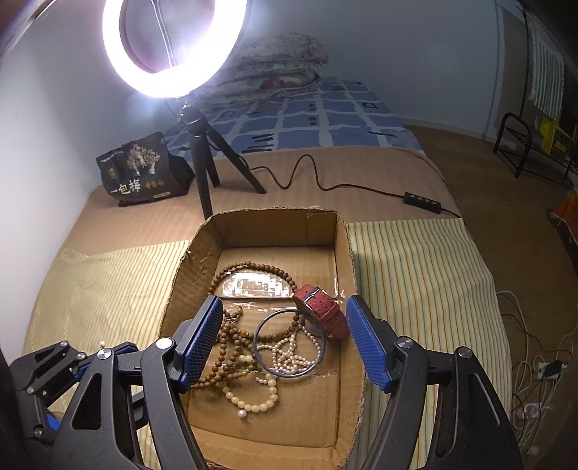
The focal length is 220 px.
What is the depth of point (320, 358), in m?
0.192
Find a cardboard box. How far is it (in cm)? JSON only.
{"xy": [344, 262], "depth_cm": 22.2}
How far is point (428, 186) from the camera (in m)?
0.348
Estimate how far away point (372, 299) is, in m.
0.230
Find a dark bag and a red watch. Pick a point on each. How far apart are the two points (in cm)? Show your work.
Dark bag: pixel (139, 170), depth ≈ 38.6 cm
Red watch: pixel (321, 307), depth ≈ 17.6 cm
Gap in the image plane ≈ 39.7 cm
Depth gap = 38.6 - 17.6 = 21.0 cm
Straight-line distance = √(gap in the image plane² + depth gap²) = √(39.7² + 21.0²) = 44.9 cm
